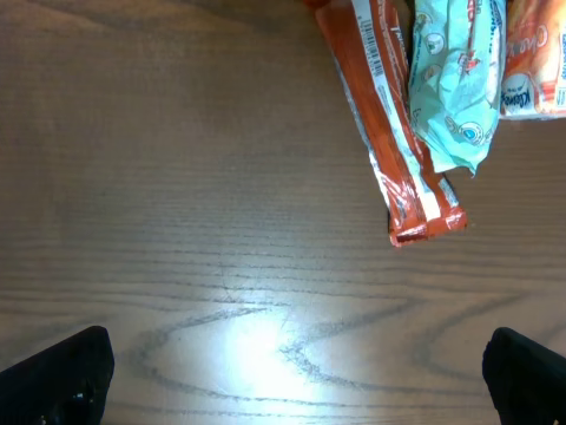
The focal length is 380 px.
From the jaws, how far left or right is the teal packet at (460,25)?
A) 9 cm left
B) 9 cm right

B

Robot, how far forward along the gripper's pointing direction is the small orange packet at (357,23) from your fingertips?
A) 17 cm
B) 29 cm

A

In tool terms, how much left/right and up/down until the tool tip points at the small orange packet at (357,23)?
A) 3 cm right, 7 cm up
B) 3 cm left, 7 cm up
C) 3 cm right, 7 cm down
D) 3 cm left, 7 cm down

A

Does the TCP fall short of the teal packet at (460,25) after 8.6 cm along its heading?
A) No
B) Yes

B

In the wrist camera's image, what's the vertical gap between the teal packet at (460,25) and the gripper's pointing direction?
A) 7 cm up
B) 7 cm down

A

